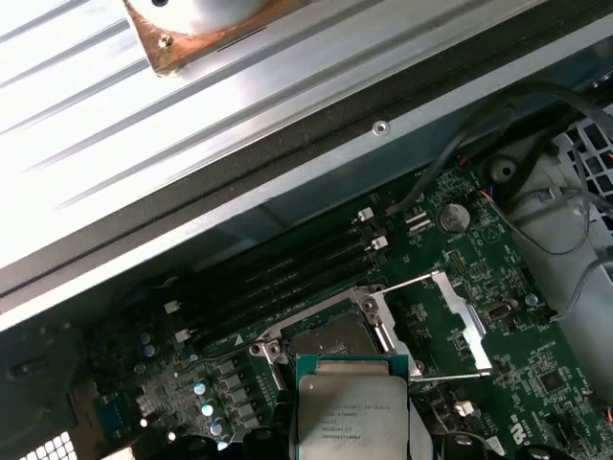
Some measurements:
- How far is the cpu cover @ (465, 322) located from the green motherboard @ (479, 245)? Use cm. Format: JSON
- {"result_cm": 7.3}
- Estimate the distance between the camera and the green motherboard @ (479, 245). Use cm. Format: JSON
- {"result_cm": 25.7}
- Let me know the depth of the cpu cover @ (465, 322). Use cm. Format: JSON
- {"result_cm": 20.3}
